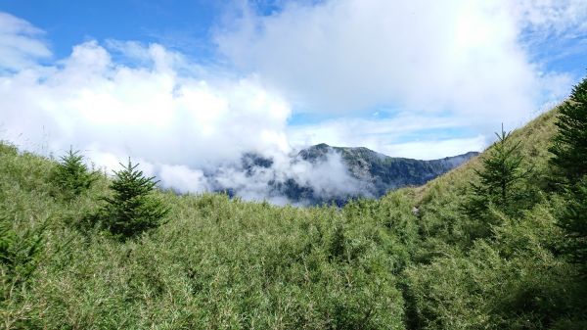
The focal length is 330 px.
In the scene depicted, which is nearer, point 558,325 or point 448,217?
point 558,325

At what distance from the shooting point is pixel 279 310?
7.30 metres

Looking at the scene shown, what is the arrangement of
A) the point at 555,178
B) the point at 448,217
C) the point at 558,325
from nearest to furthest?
the point at 558,325, the point at 555,178, the point at 448,217

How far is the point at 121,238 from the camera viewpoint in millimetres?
11781

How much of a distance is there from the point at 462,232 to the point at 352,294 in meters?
10.3

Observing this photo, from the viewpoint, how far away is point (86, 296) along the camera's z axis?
5672mm

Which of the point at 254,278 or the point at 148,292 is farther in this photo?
the point at 254,278

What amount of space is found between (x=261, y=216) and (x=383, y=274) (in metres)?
8.52

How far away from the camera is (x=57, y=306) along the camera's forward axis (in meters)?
5.45

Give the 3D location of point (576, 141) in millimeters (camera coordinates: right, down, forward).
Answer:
(10126, -839, 11961)

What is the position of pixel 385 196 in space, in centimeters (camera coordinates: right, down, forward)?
(824, 279, 2983)

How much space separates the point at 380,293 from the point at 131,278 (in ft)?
20.3

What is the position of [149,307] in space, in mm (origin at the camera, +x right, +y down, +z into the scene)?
(-2610, 2583, 6051)

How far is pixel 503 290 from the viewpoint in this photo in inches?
397

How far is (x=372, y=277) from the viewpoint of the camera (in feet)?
34.7

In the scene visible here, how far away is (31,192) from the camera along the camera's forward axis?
13195 mm

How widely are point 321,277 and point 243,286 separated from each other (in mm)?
2765

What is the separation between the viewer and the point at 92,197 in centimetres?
1513

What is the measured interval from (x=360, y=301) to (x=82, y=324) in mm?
5768

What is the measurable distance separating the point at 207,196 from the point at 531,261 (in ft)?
53.3

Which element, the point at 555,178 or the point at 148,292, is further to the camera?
the point at 555,178

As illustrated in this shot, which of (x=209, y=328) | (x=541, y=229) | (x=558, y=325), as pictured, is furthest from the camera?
(x=541, y=229)

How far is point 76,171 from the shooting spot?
1591 centimetres
